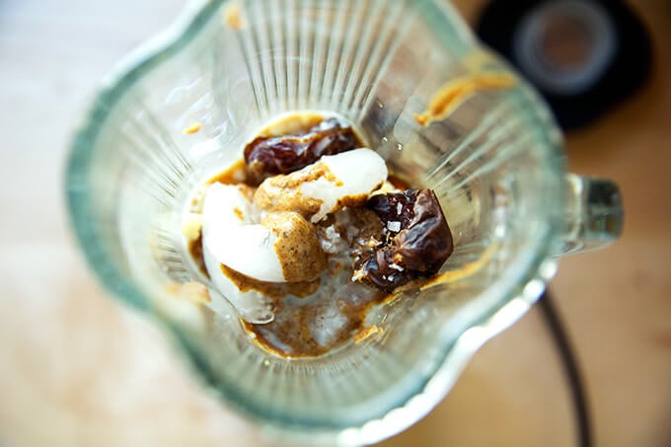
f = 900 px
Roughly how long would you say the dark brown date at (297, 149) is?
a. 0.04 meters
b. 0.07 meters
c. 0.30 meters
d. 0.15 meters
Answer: a
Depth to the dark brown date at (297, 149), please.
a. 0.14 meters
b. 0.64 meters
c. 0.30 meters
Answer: c
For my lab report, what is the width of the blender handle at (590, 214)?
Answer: 0.02 meters
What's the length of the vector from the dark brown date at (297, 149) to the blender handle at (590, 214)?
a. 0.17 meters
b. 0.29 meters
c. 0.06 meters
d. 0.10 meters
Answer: d
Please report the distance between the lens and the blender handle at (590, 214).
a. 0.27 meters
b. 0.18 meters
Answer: a
